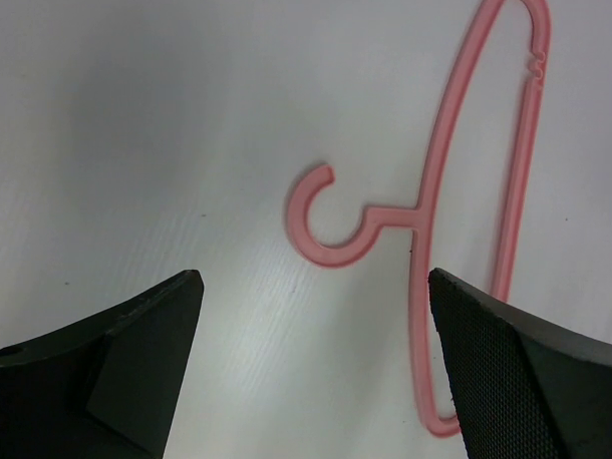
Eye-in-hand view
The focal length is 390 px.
From this vantage point, how far off is the spot at (x=61, y=308)? Roughly is fine. Don't use digits.

Two hundred thirty-one millimetres

Which is nearer to the camera, would you say: the spot at (x=227, y=140) or the spot at (x=297, y=301)?

The spot at (x=227, y=140)

What depth would a depth sensor at the camera report for the spot at (x=437, y=423)? Roughly is fine. Don't use digits.

Three hundred seventy-four millimetres

What is the depth value of the spot at (x=180, y=355)? Roughly is fine. Don't use digits.

One hundred twenty-eight millimetres

Depth of the spot at (x=550, y=96) from the viewer? Roughly is fine. Don't use digits.

Three hundred sixty-four millimetres

I'm wondering how far the spot at (x=227, y=140) is from the spot at (x=437, y=423). Roughly is fine. Don't use digits.

Three hundred twenty-six millimetres

what is distance of the spot at (x=603, y=444) to the camera
Roughly is fine. Don't use digits.

Sixty millimetres

